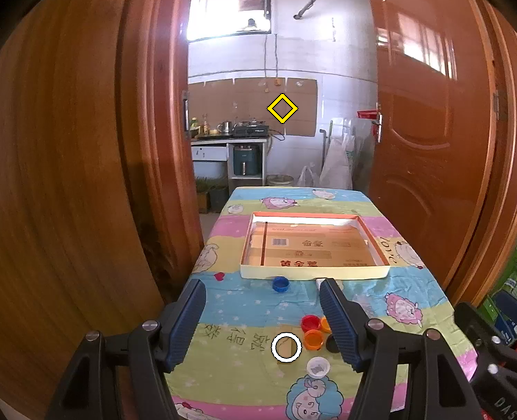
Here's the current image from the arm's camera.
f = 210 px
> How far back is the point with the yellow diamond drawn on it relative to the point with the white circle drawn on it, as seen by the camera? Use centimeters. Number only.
186
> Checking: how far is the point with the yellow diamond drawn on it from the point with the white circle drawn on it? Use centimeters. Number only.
228
